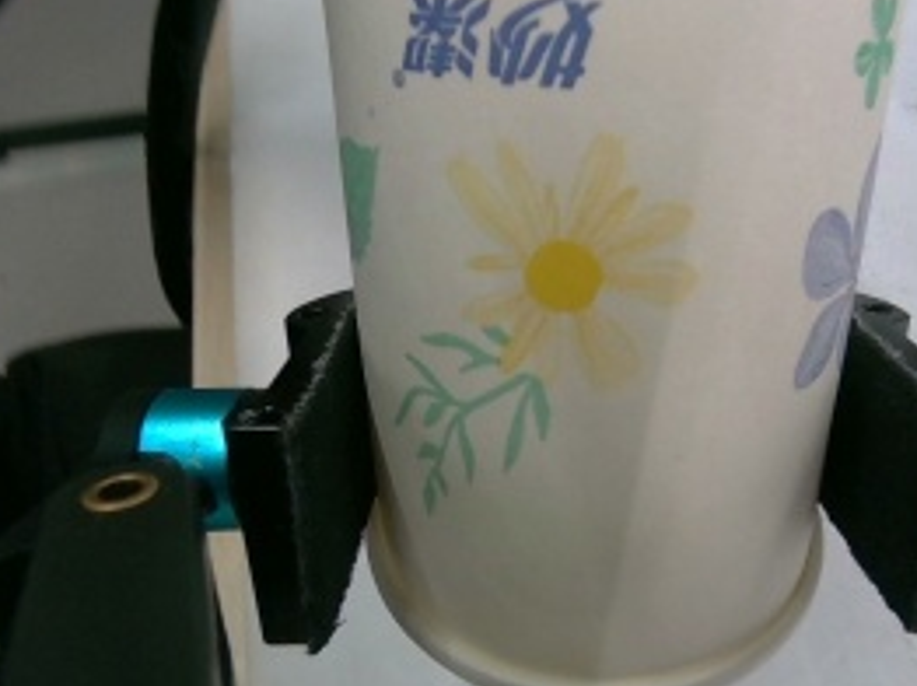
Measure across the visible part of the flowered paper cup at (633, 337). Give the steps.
Actual size ≈ 5.2 cm
Opposite edges: (362, 337), (841, 337)
Apparent size = 841 − 362 = 479 px
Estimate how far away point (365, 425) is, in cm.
9.6
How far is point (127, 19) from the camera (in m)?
1.605
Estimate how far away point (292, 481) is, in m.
0.076
